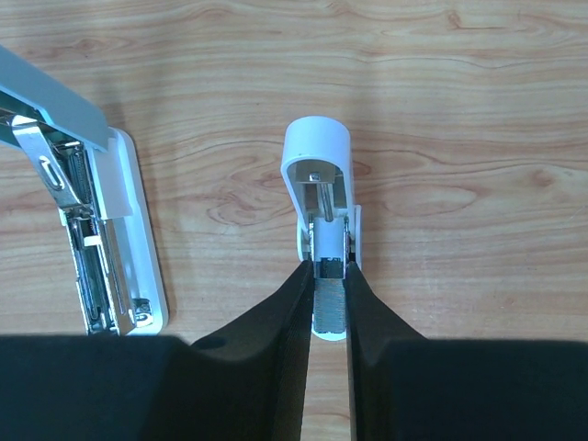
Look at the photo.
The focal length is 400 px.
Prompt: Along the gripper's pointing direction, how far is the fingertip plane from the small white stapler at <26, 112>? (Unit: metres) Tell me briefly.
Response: Roughly 0.038 m.

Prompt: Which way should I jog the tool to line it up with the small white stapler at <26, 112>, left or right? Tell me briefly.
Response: The answer is left.

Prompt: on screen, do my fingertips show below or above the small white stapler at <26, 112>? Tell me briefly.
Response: The fingertips appear below the small white stapler at <26, 112> in the photo.

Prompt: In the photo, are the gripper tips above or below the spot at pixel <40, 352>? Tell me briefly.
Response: The gripper tips appear above the spot at pixel <40, 352> in the photo.

